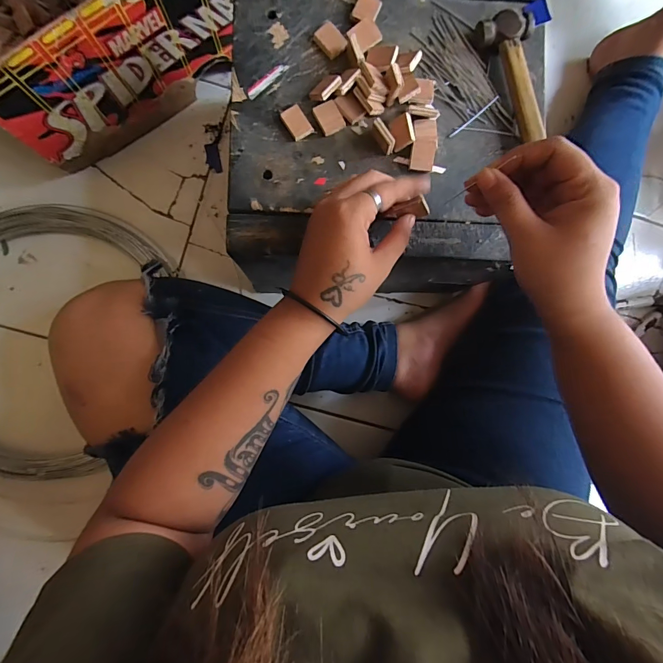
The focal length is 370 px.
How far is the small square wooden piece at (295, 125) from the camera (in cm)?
31.1
